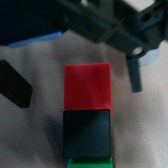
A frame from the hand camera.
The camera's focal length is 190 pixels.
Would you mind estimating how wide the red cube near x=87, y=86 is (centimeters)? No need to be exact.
3 cm
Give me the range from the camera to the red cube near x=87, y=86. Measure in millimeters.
135 mm
